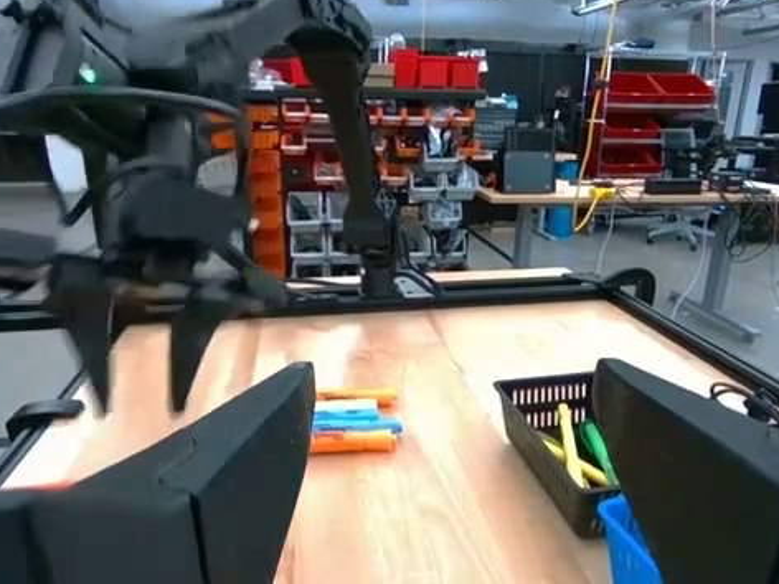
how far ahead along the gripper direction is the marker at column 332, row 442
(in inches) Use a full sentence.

The approach-axis offset between the TCP and the marker at column 332, row 442 is 11.5 inches.

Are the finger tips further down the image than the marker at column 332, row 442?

No.

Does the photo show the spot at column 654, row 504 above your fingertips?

No.

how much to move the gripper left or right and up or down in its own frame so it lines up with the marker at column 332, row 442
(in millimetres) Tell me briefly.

It's 69 millimetres left and 232 millimetres down.

